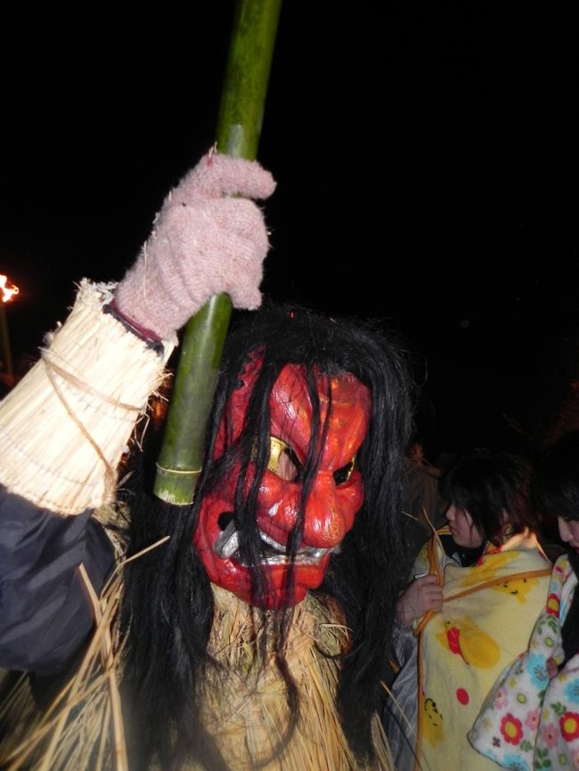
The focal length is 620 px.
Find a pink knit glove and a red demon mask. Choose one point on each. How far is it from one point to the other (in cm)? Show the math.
Pink knit glove: pixel (200, 247), depth: about 48.6 cm
Red demon mask: pixel (289, 486), depth: about 71.2 cm
Gap across the image: about 23.5 cm
Depth gap = 71.2 - 48.6 = 22.6 cm
Total distance = sqrt(gap across the image^2 + depth gap^2) = sqrt(23.5^2 + 22.6^2) = 32.6 cm
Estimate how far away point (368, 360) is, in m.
0.810
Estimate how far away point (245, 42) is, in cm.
47.4
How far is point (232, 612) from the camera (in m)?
0.762
